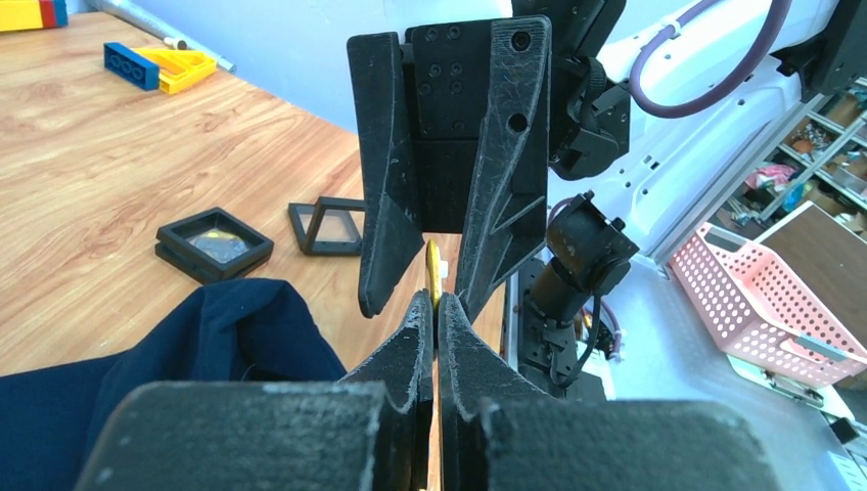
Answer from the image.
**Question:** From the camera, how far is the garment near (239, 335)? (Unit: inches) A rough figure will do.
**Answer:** 10 in.

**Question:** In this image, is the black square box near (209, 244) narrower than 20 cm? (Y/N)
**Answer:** Y.

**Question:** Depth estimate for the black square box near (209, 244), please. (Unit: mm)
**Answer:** 388 mm.

